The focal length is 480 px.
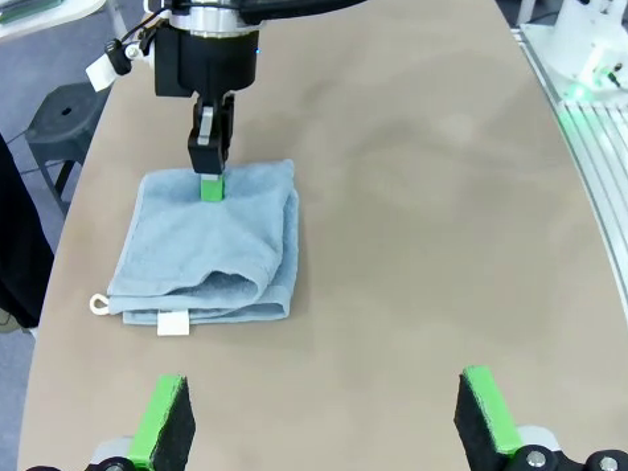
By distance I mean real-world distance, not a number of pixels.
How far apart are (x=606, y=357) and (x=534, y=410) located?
3.65 inches

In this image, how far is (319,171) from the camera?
517mm

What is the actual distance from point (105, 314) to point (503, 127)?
1.610 ft

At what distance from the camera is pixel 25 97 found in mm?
2103

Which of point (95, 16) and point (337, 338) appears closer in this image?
point (337, 338)

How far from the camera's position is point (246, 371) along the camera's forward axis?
1.320ft

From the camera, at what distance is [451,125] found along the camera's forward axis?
1.787 ft

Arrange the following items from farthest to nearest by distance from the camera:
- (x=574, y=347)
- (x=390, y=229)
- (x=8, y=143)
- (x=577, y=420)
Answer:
(x=8, y=143), (x=390, y=229), (x=574, y=347), (x=577, y=420)

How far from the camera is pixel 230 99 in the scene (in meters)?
0.429

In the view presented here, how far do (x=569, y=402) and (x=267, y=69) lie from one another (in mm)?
534

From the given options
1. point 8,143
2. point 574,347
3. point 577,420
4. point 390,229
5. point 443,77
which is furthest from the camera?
point 8,143

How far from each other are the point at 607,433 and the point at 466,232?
0.239m

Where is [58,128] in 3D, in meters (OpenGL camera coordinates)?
(-0.762, 0.322, -1.274)

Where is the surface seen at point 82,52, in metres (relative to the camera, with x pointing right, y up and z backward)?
(-1.242, 0.989, -2.249)

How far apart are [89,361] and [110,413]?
0.189 feet

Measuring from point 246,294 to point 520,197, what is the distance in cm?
30.2

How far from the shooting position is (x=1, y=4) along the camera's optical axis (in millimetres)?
802

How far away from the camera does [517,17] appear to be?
209.4 cm

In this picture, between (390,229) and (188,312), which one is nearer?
(188,312)

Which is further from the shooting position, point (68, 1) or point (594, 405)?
point (68, 1)

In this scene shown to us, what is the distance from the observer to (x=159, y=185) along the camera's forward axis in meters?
0.513

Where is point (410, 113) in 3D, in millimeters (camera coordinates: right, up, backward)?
(115, 148, -557)

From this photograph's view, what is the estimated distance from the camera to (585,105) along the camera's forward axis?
75.1 centimetres
